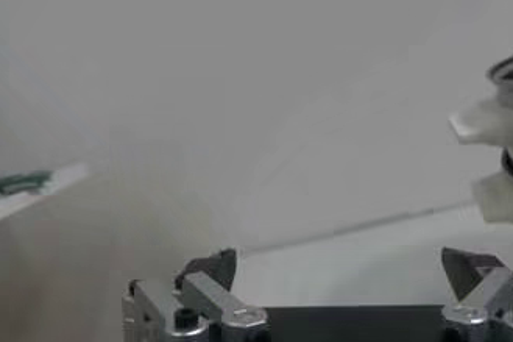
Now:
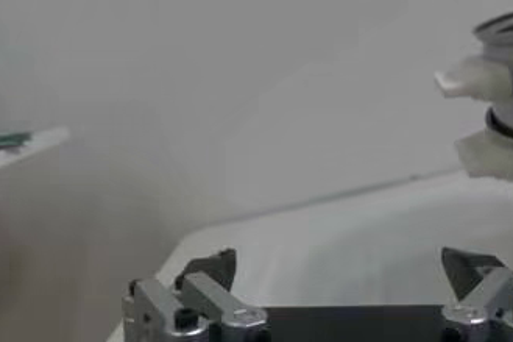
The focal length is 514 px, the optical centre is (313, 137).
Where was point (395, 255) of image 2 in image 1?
[413, 292]
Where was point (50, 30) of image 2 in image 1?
[70, 68]
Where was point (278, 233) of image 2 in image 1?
[295, 268]
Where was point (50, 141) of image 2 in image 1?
[70, 179]
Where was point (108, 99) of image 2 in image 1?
[126, 134]
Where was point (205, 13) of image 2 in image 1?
[220, 49]
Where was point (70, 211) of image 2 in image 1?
[89, 245]
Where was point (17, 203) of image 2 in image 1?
[37, 238]
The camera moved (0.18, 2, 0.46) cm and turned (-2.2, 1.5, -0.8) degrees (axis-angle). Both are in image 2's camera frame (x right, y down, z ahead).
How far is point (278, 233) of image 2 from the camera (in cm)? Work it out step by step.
In image 1: (295, 268)
Lens distortion: small
With the camera's turn undone = (295, 268) rotated by (2.2, -1.5, 0.8) degrees = (280, 247)
Shift in y = 247 - 233 = 14 px
Pixels from centre = 247 - 137 = 110 px
Depth = (focal length * move down - pixels from centre * move ahead) / shift = (514 * 2 - 110 * 0.46) / 14 = (1028 - 50.6) / 14 = 977.4 / 14 = 69.8 cm
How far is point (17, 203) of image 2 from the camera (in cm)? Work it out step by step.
In image 1: (37, 238)
Lens distortion: small
With the camera's turn undone = (37, 238) rotated by (2.2, -1.5, 0.8) degrees = (20, 215)
Shift in y = 215 - 203 = 12 px
Pixels from centre = 215 - 137 = 78 px
Depth = (focal length * move down - pixels from centre * move ahead) / shift = (514 * 2 - 78 * 0.46) / 12 = (1028 - 35.88) / 12 = 992.12 / 12 = 82.7 cm
